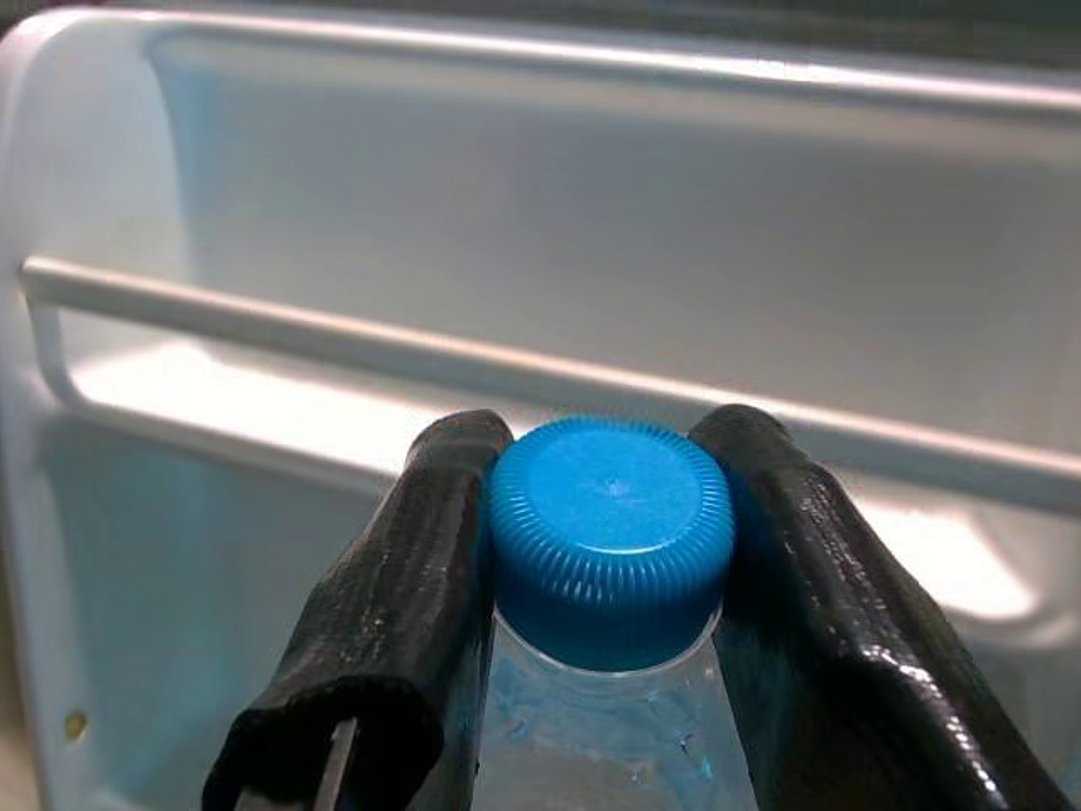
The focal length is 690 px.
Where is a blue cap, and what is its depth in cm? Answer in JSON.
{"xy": [613, 527], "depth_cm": 7.4}
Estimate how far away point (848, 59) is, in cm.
19.8
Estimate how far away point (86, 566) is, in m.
0.280
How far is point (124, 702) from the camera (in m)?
0.313
